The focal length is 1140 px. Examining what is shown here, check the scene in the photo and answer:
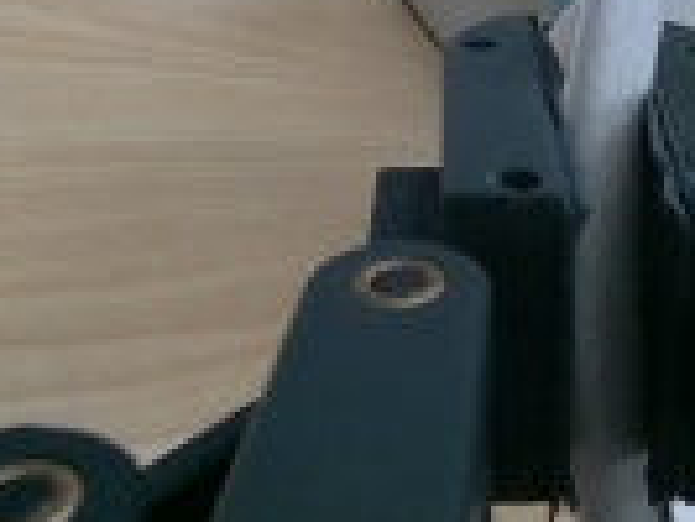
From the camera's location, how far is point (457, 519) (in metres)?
0.058

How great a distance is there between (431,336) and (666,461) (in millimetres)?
30

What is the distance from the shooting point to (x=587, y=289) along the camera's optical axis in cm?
9.5

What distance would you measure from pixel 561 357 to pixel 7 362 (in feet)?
0.580

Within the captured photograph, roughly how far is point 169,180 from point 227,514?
0.244 m

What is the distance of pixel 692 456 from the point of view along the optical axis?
8.8 cm

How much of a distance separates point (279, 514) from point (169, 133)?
10.20 inches

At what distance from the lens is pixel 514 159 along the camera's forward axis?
0.289ft

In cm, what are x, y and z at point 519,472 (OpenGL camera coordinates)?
(1.4, -1.6, -9.0)

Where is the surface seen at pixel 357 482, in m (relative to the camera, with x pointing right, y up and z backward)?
(0.001, -0.011, -0.060)

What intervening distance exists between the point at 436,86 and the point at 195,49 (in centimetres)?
8.9

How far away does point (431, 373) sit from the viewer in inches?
2.69

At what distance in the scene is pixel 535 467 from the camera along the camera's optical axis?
3.53 inches

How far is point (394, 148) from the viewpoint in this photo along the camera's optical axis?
0.351m

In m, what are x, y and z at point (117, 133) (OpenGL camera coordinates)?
(-0.058, 0.034, -0.300)

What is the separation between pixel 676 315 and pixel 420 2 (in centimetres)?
33.7

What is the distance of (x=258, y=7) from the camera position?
370 millimetres

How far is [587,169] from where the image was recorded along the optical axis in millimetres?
96
